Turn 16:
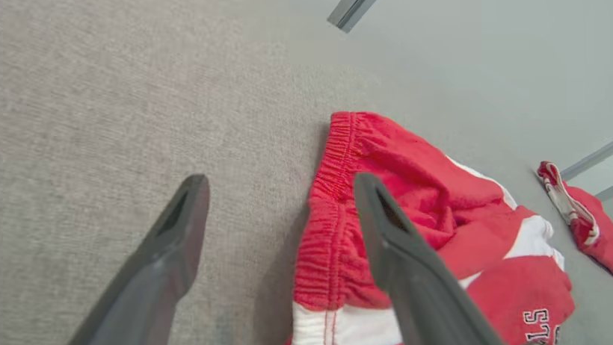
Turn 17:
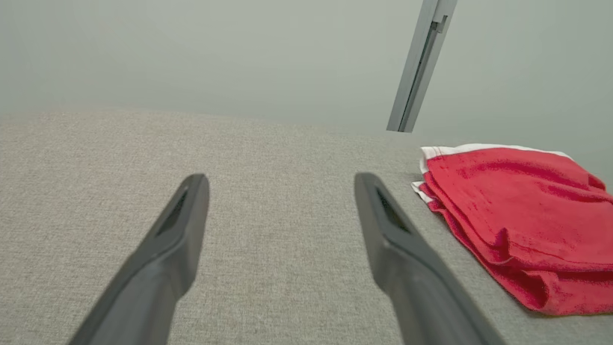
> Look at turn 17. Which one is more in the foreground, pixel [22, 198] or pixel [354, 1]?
pixel [22, 198]
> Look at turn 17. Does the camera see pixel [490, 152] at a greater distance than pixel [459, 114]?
no
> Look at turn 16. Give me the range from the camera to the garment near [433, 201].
23.2 cm
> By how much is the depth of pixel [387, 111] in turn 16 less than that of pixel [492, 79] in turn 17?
44.3 cm
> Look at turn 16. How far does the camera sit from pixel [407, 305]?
7.3 cm
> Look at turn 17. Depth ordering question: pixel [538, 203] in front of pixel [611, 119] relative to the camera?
yes
